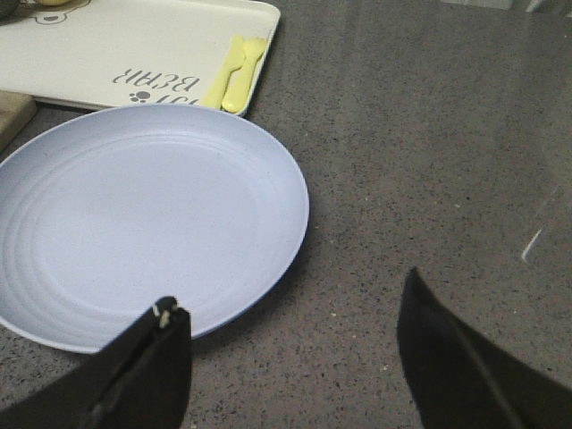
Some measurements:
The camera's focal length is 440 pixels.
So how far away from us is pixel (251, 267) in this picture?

30.0cm.

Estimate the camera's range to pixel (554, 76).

51.9cm.

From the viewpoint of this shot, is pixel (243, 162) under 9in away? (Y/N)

N.

